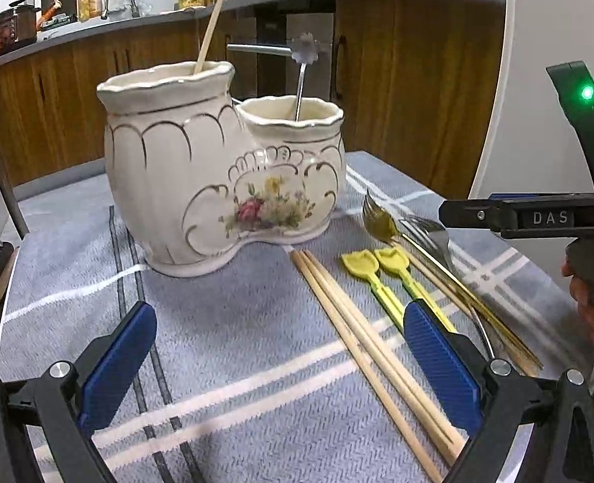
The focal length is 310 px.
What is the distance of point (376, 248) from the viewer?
241 millimetres

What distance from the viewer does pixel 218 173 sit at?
0.533 ft

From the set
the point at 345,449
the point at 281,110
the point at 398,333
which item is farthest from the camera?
the point at 281,110

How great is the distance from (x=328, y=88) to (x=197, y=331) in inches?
25.10

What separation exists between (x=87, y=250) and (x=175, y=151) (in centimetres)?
14.1

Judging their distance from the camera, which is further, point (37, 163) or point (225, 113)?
point (37, 163)

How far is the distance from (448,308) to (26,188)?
5.960 feet

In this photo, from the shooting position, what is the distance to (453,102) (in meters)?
0.410

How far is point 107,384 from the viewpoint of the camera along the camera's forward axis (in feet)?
0.227

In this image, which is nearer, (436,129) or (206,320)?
(206,320)

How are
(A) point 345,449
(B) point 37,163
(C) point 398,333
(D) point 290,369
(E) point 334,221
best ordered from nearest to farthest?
(A) point 345,449 < (D) point 290,369 < (C) point 398,333 < (E) point 334,221 < (B) point 37,163

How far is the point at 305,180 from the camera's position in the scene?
0.198m

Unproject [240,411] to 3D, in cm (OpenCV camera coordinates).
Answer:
(-2.7, 8.6, 13.5)

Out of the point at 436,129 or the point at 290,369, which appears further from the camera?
the point at 436,129

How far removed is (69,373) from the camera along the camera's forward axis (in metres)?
0.060

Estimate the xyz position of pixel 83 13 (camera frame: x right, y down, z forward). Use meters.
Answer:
(-1.304, -1.393, 1.142)

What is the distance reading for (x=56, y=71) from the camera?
0.927 metres

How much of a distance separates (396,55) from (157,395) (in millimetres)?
586

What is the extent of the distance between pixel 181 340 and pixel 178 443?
0.211ft

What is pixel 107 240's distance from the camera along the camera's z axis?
0.223 metres

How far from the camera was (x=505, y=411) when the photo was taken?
0.171 feet

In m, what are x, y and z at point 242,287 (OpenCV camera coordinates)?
(-0.036, 0.031, 0.202)

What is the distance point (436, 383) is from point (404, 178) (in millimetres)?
292
